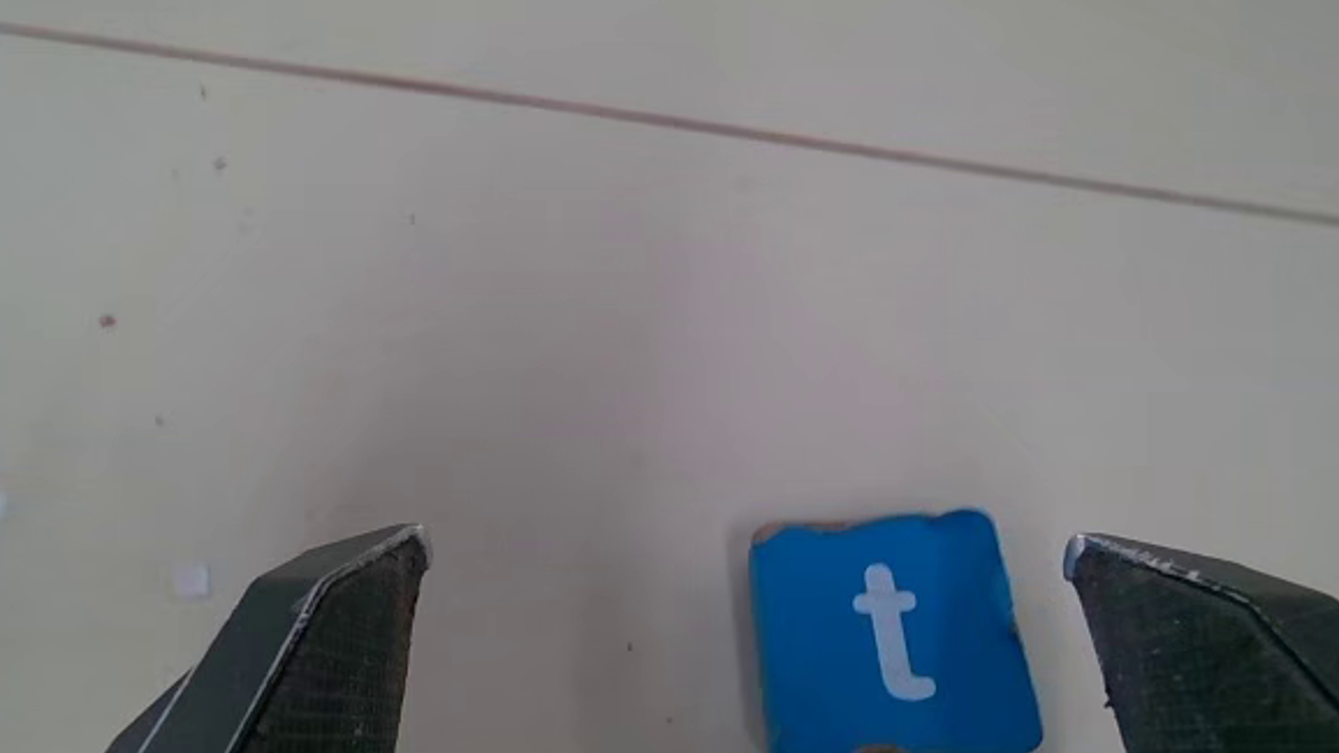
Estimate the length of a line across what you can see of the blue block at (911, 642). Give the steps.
Physical size: about 3.2 cm
Endpoints: (760, 656), (1016, 634)
Size in the image = sqrt((1016 - 760)^2 + (656 - 634)^2) = 257 px
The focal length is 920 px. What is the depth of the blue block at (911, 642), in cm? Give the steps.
Depth = focal length * physical size / size in the image = 920 * 3.2 / 257 = 11.5 cm
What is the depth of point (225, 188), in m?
0.165
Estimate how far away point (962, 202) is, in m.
0.168
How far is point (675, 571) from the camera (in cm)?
12.9
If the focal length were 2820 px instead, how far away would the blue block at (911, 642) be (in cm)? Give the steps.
Depth = focal length * physical size / size in the image = 2820 * 3.2 / 257 = 35.1 cm
